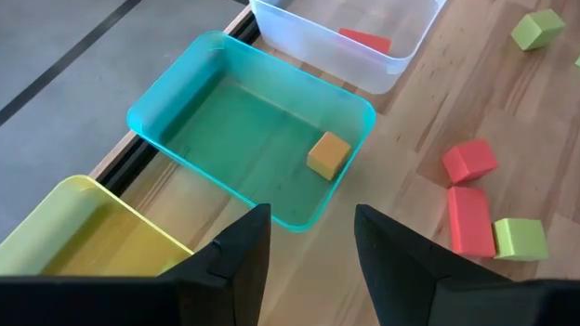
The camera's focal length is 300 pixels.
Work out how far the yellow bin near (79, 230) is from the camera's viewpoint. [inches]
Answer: 10.5 in
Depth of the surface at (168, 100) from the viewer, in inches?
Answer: 11.4 in
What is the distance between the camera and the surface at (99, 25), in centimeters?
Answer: 157.6 cm
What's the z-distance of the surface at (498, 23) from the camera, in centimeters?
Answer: 37.6 cm
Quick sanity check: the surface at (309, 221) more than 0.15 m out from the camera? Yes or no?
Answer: Yes
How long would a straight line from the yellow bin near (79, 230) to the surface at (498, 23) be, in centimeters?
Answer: 52.1 cm
